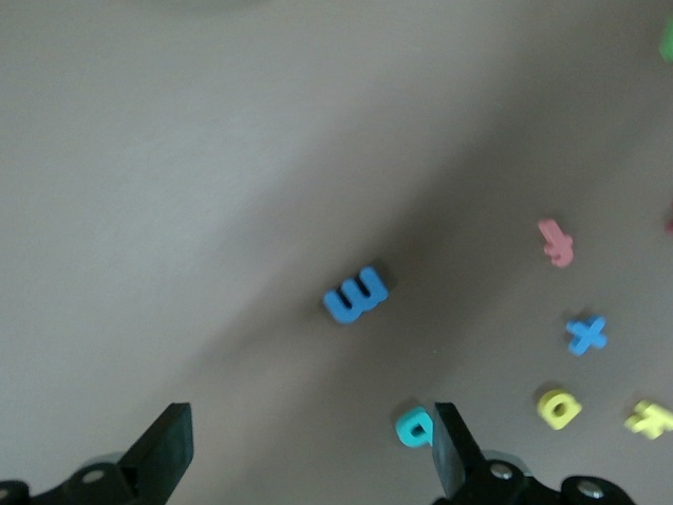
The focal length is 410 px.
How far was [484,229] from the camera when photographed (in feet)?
0.87

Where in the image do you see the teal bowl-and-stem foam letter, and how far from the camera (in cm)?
(414, 426), 28.0 cm

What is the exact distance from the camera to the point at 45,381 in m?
0.25

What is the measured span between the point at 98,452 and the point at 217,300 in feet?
0.42

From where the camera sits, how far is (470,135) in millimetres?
256

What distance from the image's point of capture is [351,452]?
28.0cm

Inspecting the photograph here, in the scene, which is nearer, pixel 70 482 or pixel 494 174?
pixel 70 482

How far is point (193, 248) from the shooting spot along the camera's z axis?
0.25 m

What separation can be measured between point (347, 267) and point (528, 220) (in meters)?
0.12

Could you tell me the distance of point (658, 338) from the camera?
0.29 meters

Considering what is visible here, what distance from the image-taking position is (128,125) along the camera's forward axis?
233 millimetres

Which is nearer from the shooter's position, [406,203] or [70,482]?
[70,482]

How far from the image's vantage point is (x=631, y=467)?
0.31 meters

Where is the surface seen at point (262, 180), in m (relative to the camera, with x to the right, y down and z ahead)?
(-0.044, -0.043, 0.246)

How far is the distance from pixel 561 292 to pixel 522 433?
107 mm

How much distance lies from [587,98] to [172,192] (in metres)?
0.27

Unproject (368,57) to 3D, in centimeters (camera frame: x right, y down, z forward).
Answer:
(1.9, -11.5, 24.2)
